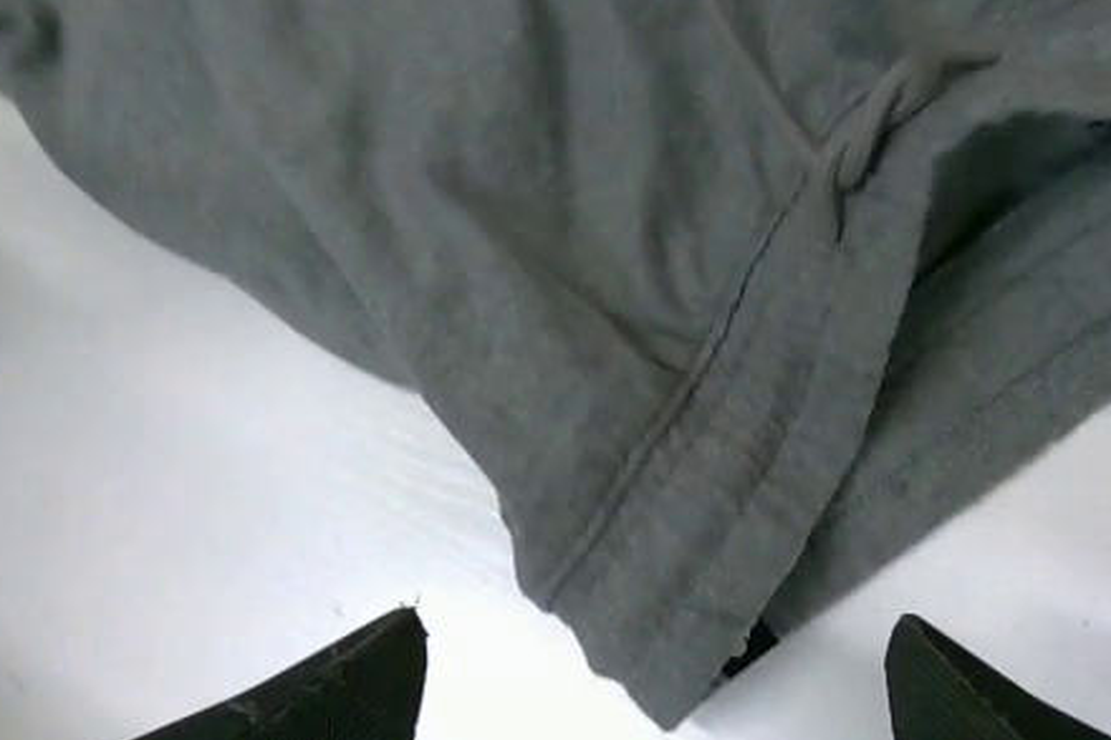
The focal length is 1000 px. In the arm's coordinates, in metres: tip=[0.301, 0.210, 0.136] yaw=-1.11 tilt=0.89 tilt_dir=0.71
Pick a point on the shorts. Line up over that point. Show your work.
Shorts: at (619, 238)
Going straight down, the gripper lands at: (793, 576)
Gap right in the picture ≈ -0.049 m
Gap up in the picture ≈ 0.089 m
Picture right, in the arm's axes = (cos(yaw), sin(yaw)) = (cos(-1.11), sin(-1.11)) = (0.445, -0.896)
Picture up, in the arm's axes = (-sin(yaw), cos(yaw)) = (0.896, 0.445)
Move = gap right × picture right + gap up × picture up = -0.049 × (0.445, -0.896) + 0.089 × (0.896, 0.445) = (0.058, 0.084) m
Goal = tip + move = (0.301, 0.210) + (0.058, 0.084) = (0.359, 0.294) m
Distance to move = √(0.058² + 0.084²) = 0.102 m
Lined up before the move (within 0.02 m)? 0.102 ≥ 0.02, so no
